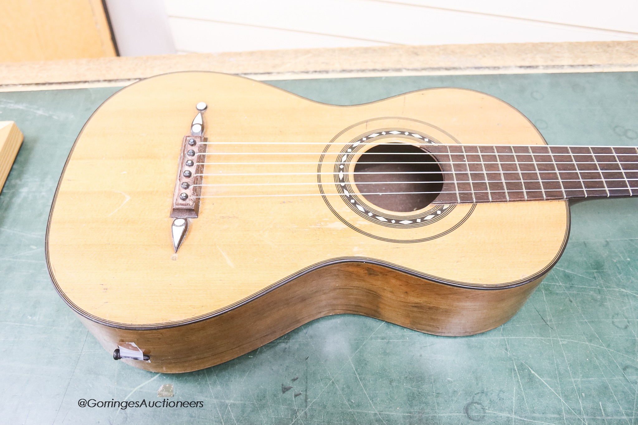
Query: From this vantage point, how far off is the guitar body? [millimetres]
Result: 486 mm
